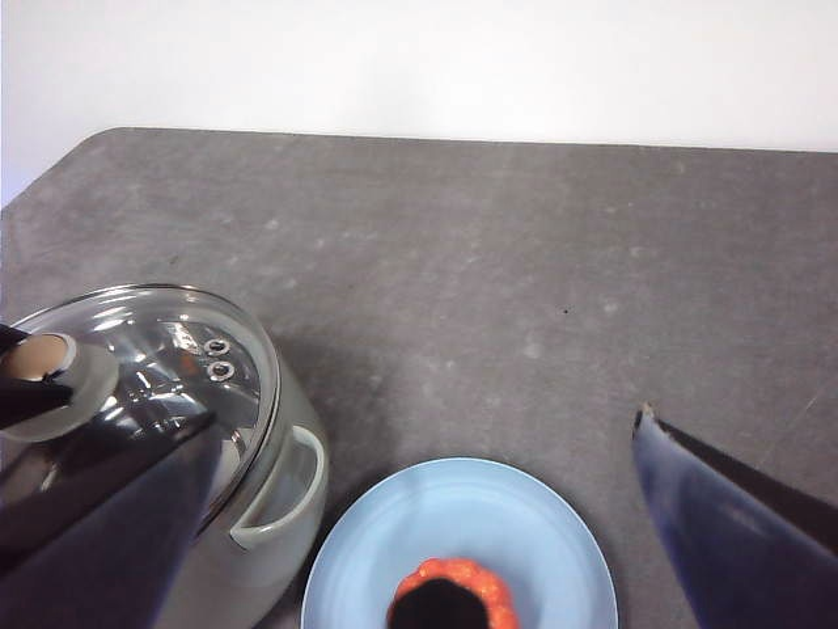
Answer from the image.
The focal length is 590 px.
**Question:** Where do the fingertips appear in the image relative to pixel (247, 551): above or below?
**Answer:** above

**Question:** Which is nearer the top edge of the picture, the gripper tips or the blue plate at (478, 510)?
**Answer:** the gripper tips

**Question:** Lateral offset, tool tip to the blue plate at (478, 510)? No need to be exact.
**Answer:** 37mm right

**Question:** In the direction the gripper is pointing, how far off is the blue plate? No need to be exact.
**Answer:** 236mm

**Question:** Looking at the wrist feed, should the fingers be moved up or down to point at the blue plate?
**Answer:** down

